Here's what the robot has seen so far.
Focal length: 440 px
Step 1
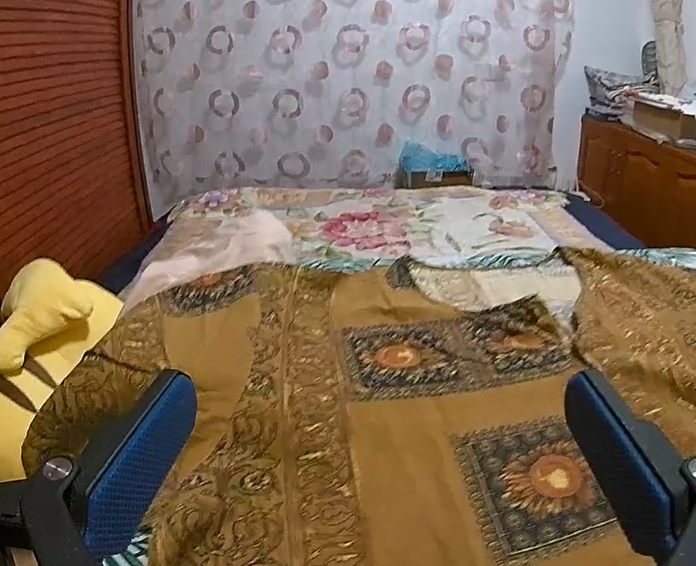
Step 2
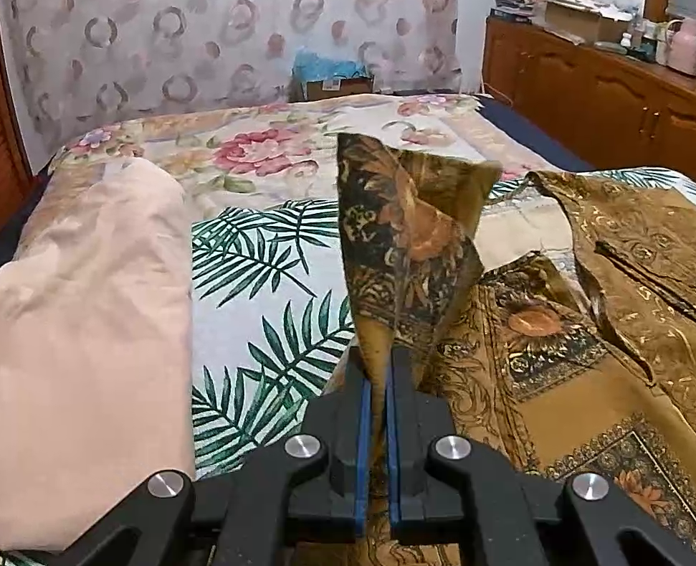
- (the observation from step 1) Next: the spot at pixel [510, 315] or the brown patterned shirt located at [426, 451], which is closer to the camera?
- The brown patterned shirt located at [426, 451].
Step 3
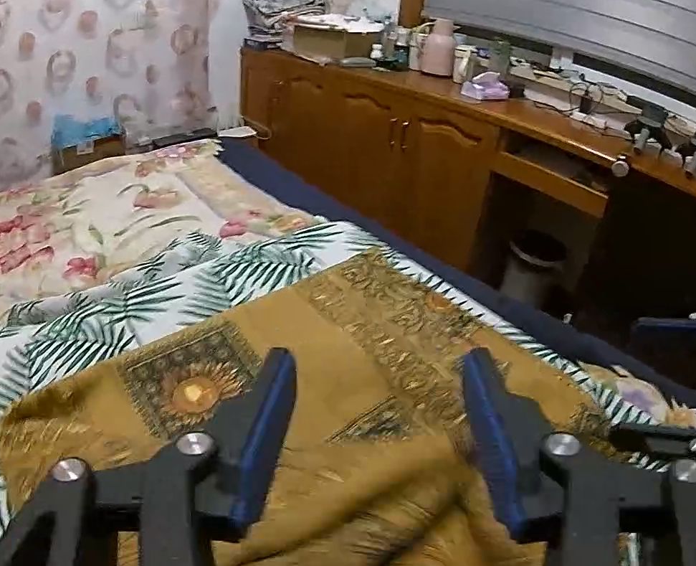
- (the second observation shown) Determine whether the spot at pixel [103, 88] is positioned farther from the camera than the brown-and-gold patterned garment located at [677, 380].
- Yes.
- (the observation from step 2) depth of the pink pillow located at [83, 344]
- 8.1 in.
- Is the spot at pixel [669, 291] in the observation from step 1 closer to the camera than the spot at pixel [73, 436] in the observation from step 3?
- No.
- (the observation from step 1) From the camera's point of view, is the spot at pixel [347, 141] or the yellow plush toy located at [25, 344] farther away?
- The spot at pixel [347, 141].
